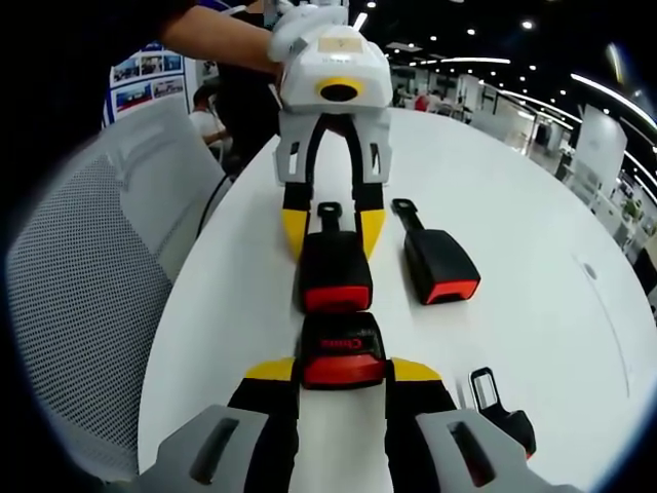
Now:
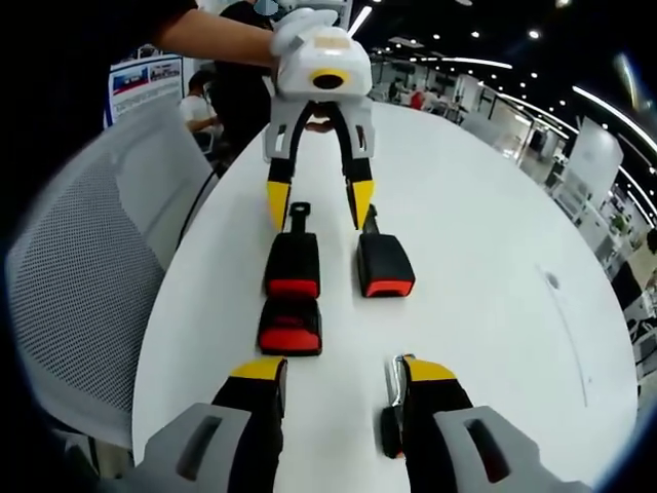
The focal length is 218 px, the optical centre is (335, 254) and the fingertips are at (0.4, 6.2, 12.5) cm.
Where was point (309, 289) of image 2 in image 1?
[359, 296]
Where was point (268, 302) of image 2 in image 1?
[307, 319]
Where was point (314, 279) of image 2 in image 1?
[364, 284]
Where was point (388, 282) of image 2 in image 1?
[451, 285]
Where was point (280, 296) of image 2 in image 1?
[322, 309]
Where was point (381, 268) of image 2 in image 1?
[440, 268]
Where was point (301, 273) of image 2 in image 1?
[344, 279]
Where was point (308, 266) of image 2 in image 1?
[352, 269]
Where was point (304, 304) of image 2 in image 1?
[356, 318]
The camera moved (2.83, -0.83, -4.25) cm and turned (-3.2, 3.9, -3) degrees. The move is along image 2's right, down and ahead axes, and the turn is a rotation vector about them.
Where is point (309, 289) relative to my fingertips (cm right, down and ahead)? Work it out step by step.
Match in image 1: (359, 296)
Lens distortion: small
Without the rotation = (359, 296) rotated by (3.2, -3.9, 3) degrees = (342, 284)
Parallax in x = 342 - 309 = 33 px
Pixels from centre = 342 - 335 = 7 px
Depth = (focal length * move right - pixels from centre * move ahead) / parallax = (218 * 2.83 - 7 * (-4.25)) / 33 = (616.94 - (-29.75)) / 33 = 646.69 / 33 = 19.6 cm
Right of the camera = (x - centre x) * depth / focal length = (309 - 335) * 19.6 / 218 = -2.3 cm
Down from the camera = (y - centre y) * depth / focal length = (289 - 254) * 19.6 / 218 = 3.1 cm
Offset = (right, down, depth) - fingertips = (-2.3, 3.1, 19.6) - (0.4, 6.2, 12.5) = (-2.7, -3.1, 7.1) cm
Between the fingers? no
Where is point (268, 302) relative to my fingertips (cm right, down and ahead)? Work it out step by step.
Match in image 1: (307, 319)
Lens distortion: too large to triangulate
Estimated depth: about 17.3 cm
Right of the camera: about -5.6 cm
Down from the camera: about 4.0 cm
Offset = (right, down, depth) - fingertips = (-5.6, 4.0, 17.3) - (0.4, 6.2, 12.5) = (-6.0, -2.2, 4.8) cm
Between the fingers? no
